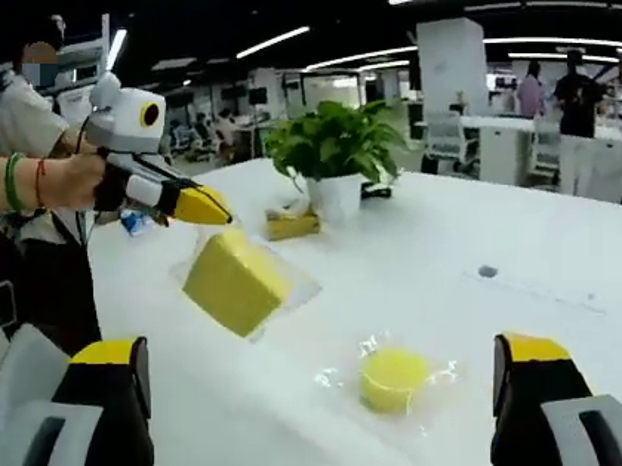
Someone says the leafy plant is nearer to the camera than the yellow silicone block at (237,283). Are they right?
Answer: No
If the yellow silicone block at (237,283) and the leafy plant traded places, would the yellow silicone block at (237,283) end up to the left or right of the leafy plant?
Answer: Right
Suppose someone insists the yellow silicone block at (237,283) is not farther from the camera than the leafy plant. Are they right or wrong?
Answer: Right
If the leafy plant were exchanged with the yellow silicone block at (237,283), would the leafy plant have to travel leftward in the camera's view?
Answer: Yes
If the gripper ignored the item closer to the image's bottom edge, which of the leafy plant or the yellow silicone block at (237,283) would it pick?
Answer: The leafy plant
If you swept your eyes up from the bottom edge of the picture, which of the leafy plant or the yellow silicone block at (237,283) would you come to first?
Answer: The yellow silicone block
